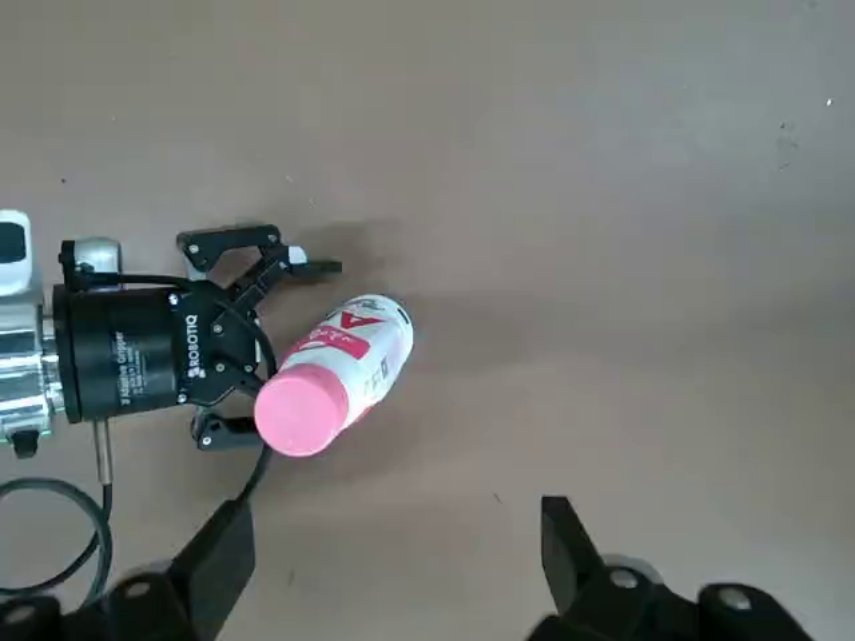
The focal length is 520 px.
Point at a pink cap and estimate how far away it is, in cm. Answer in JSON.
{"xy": [301, 406], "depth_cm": 22.0}
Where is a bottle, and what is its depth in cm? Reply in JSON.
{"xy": [342, 367], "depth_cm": 24.4}
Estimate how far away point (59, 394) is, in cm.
26.4
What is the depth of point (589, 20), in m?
0.369
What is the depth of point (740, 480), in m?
0.423
